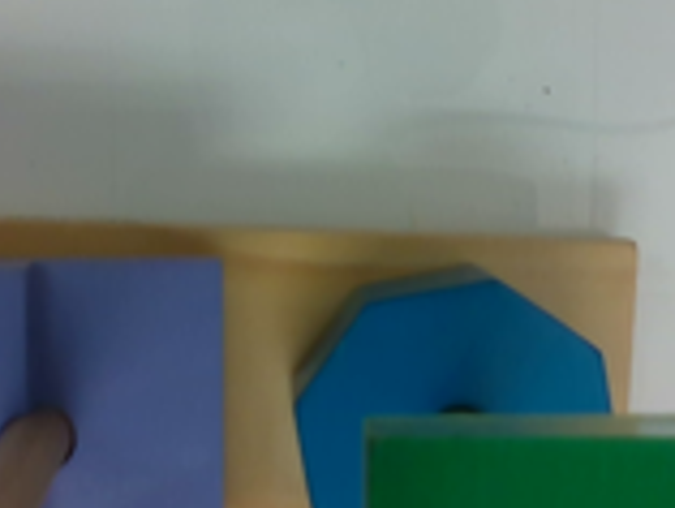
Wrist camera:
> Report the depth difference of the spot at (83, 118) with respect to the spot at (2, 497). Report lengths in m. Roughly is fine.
0.10 m
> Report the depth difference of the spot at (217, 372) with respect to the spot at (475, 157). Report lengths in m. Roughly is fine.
-0.04 m
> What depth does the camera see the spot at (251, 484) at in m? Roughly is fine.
0.32 m
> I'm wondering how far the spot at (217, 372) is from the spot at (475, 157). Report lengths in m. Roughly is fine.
0.09 m
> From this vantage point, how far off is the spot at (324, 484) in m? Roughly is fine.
0.29 m
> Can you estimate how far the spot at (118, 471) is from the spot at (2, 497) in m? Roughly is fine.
0.06 m
